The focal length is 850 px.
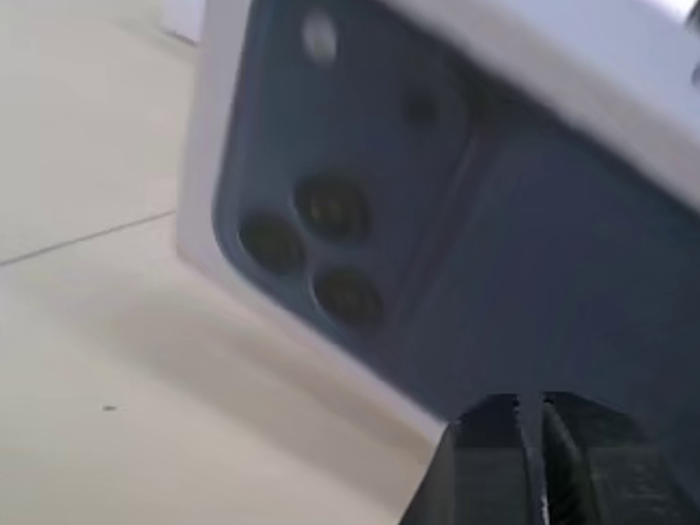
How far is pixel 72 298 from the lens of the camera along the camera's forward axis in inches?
10.50

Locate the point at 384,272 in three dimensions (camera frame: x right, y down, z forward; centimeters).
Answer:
(0.7, 0.2, 15.5)

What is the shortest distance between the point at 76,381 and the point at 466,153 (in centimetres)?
14.3

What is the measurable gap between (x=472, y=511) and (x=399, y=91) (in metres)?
0.083

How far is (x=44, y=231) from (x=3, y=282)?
1.38 inches

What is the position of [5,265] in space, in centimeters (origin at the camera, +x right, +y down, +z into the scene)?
(-10.5, 0.2, 27.5)

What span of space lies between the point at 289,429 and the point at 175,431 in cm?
3.0

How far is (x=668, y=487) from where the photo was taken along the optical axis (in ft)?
0.224

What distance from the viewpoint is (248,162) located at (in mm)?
160

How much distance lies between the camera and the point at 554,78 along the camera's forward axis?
4.68 inches

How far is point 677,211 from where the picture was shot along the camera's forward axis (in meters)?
0.118

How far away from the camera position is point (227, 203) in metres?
0.174

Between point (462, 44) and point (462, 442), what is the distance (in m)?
0.069

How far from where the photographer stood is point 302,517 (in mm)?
201

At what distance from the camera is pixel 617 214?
0.123 meters

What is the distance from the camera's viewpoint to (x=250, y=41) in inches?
5.71

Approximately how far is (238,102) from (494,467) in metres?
0.100

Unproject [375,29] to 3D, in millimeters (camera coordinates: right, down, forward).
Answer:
(4, -35, 131)
